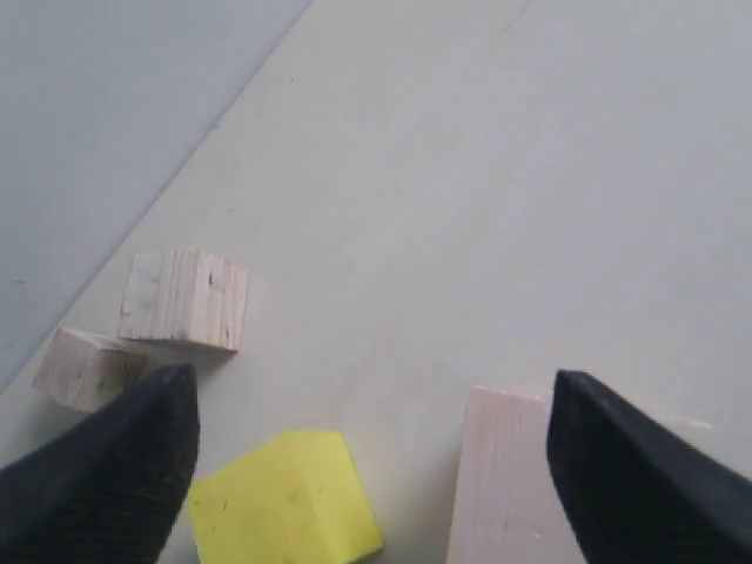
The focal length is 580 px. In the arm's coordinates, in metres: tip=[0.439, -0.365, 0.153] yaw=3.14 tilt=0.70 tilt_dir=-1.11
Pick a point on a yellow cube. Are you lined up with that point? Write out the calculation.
Yellow cube: pixel (288, 504)
Going straight down, the gripper lands at: (475, 408)
Error right in the picture ≈ -0.086 m
Error up in the picture ≈ -0.039 m
Picture right, in the arm's axes = (cos(yaw), sin(yaw)) = (cos(3.14), sin(3.14)) = (-1.000, 0.002)
Picture up, in the arm's axes = (-sin(yaw), cos(yaw)) = (-0.002, -1.000)
Move = error right · picture right + error up · picture up = -0.086 · (-1.000, 0.002) + (-0.039) · (-0.002, -1.000) = (0.086, 0.039) m
New position = tip + move = (0.439, -0.365) + (0.086, 0.039) = (0.525, -0.326) m
Length of the move = √(0.086² + 0.039²) = 0.094 m
Lined up (within 0.02 m)? 0.094 ≥ 0.02, so no
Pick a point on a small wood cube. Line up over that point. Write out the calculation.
Small wood cube: pixel (186, 296)
Going straight down, the gripper lands at: (475, 408)
Error right in the picture ≈ -0.164 m
Error up in the picture ≈ 0.059 m
Picture right, in the arm's axes = (cos(yaw), sin(yaw)) = (cos(3.14), sin(3.14)) = (-1.000, 0.002)
Picture up, in the arm's axes = (-sin(yaw), cos(yaw)) = (-0.002, -1.000)
Move = error right · picture right + error up · picture up = -0.164 · (-1.000, 0.002) + 0.059 · (-0.002, -1.000) = (0.164, -0.059) m
New position = tip + move = (0.439, -0.365) + (0.164, -0.059) = (0.603, -0.424) m
Length of the move = √(0.164² + (-0.059)²) = 0.174 m
Lined up to begin with (within 0.02 m)? 0.174 ≥ 0.02, so no
